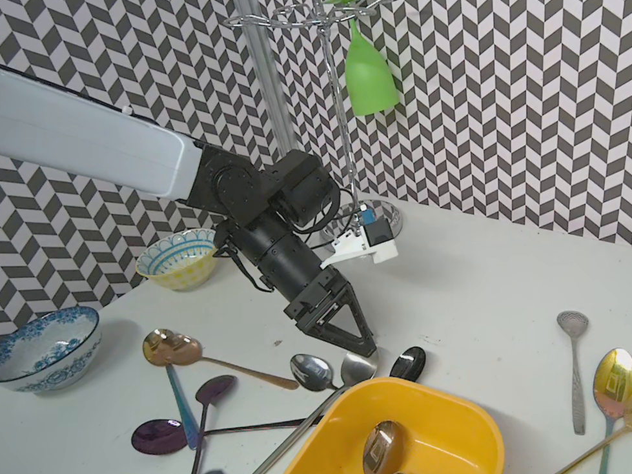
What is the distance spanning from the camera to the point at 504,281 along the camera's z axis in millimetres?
564

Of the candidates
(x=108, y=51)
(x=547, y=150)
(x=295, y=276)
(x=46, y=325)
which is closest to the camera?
(x=295, y=276)

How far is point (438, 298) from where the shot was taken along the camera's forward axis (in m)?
0.57

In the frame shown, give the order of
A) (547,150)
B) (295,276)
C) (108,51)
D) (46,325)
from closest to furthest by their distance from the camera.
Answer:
(295,276) < (547,150) < (46,325) < (108,51)

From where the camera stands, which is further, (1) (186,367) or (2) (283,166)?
(1) (186,367)

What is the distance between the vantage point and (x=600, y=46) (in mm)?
478

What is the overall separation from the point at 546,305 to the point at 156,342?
50.3cm

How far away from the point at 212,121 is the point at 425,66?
45.6 cm

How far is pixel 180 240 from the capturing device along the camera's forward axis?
823 mm

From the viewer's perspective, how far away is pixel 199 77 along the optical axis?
88.2 centimetres

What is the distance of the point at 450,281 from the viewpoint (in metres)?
0.59

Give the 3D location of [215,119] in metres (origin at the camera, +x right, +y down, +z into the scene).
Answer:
(-0.183, -0.220, 0.934)

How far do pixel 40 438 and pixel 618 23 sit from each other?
2.626 ft

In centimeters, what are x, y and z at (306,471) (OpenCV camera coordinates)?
(-0.3, 18.9, 38.9)

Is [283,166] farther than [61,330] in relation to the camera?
No

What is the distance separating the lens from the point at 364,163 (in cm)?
86.0

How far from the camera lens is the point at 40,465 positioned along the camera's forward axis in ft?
1.74

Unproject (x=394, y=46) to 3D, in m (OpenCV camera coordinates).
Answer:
(0.134, -0.290, 0.690)

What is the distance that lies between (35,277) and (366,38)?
62.7 centimetres

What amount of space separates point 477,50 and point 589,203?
270 mm

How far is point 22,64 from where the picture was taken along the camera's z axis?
0.71 meters

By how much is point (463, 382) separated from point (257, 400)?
230 mm

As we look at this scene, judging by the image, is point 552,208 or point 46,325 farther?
point 46,325
